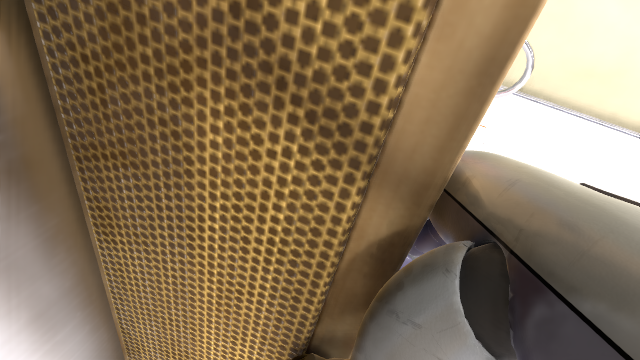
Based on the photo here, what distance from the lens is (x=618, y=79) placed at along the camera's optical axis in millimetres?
1421

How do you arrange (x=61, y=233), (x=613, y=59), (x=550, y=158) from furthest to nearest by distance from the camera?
1. (x=613, y=59)
2. (x=550, y=158)
3. (x=61, y=233)

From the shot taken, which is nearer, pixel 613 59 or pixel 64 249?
pixel 64 249

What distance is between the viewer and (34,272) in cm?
17.5

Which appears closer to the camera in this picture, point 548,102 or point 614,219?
point 614,219

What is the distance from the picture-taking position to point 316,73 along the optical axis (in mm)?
87

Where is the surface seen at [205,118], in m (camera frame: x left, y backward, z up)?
(0.033, -0.108, 0.018)

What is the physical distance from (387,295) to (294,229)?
0.040 meters

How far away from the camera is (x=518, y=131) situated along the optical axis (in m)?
1.254

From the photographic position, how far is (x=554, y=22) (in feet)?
4.619

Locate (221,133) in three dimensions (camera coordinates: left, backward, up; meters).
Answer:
(0.029, -0.109, 0.014)

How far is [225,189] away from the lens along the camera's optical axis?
0.122 meters

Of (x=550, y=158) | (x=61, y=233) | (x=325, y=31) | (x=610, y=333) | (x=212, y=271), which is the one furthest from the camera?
(x=550, y=158)

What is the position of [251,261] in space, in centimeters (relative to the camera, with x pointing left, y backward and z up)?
(2.5, -13.8, -3.0)

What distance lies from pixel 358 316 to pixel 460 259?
6.3cm

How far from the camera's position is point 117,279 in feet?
0.630

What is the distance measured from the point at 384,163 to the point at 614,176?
1.369 metres

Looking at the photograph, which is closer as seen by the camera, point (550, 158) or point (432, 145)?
point (432, 145)

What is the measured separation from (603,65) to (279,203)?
1749 millimetres

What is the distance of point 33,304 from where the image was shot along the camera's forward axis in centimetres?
18.2

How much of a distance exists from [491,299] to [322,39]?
0.064 m

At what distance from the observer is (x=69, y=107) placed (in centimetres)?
13.0

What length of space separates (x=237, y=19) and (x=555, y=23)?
1692 mm
